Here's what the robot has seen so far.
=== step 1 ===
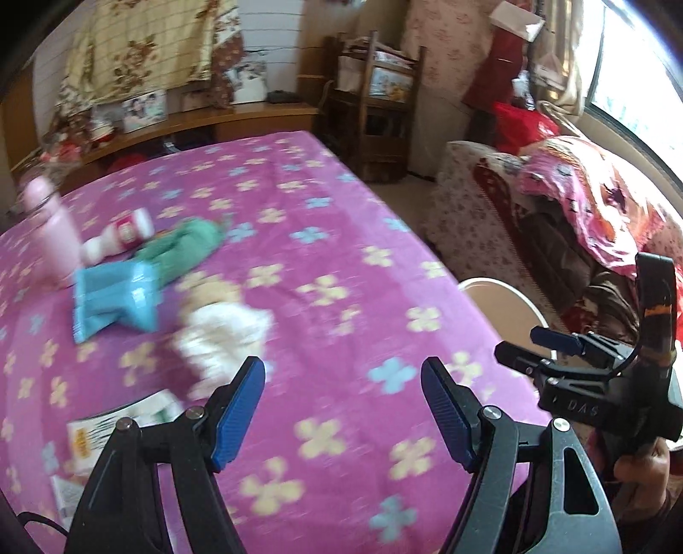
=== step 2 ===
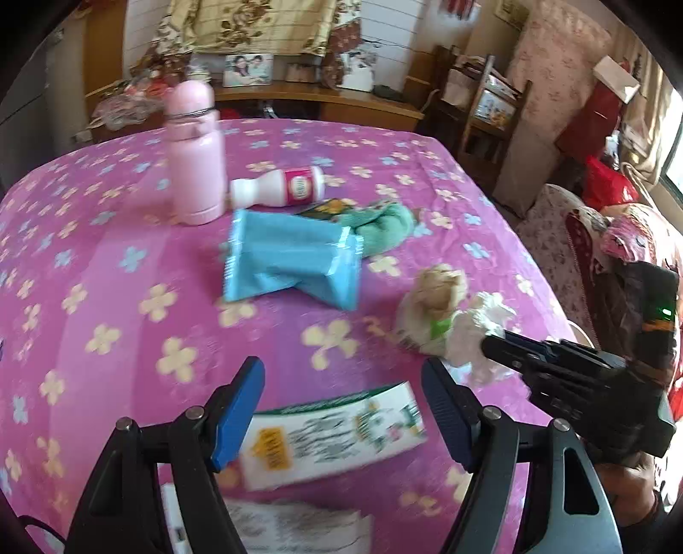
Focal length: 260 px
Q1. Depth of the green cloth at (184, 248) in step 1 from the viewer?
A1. 25.7cm

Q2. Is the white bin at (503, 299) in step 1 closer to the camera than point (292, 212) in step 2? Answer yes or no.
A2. no

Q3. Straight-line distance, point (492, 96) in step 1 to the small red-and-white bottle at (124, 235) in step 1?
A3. 162.6cm

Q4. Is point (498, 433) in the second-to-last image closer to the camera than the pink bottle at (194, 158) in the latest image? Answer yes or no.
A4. yes

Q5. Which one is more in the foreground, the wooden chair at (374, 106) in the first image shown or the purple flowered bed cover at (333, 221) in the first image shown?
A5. the purple flowered bed cover

